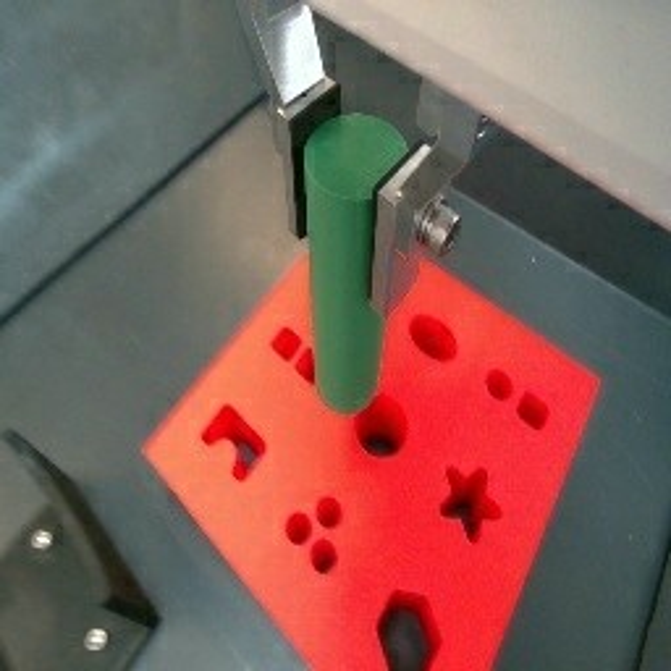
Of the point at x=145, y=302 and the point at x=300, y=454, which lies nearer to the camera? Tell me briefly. the point at x=300, y=454
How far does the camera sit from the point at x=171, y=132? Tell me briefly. The depth is 19.0 in.
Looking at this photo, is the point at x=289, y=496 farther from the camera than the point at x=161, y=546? nope
